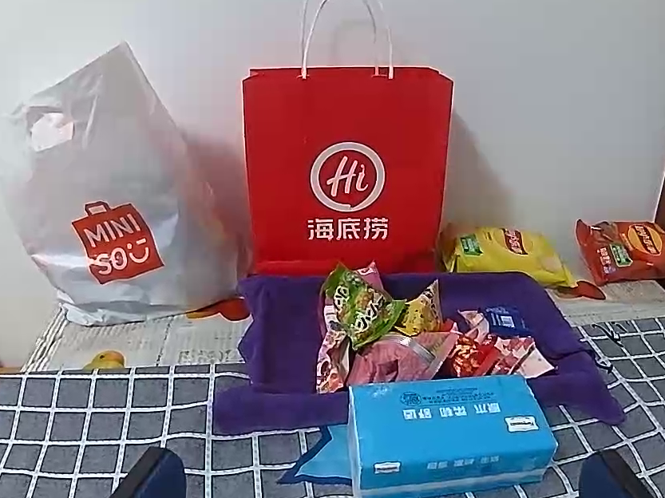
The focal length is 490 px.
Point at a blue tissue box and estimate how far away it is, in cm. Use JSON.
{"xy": [419, 439], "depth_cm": 35.5}
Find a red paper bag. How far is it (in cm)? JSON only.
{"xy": [343, 148], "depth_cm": 52.1}
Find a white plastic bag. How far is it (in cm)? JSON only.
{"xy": [108, 205], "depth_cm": 45.5}
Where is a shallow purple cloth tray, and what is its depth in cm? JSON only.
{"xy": [281, 338], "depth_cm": 50.5}
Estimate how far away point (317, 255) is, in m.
0.59
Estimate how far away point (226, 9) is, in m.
0.51
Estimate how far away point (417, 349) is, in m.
0.45
